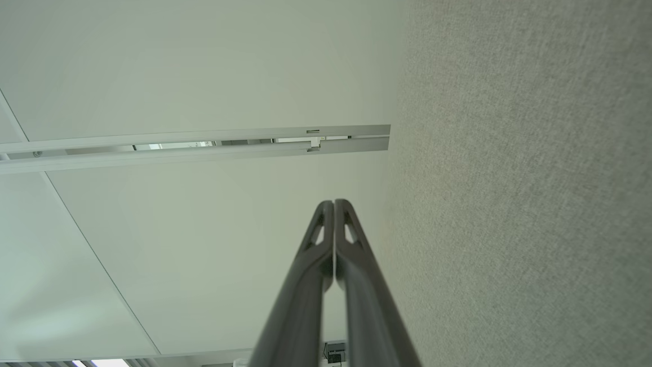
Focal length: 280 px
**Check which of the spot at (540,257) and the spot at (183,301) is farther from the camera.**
The spot at (183,301).

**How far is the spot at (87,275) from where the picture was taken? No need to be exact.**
98 cm.

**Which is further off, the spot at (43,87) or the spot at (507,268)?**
The spot at (43,87).

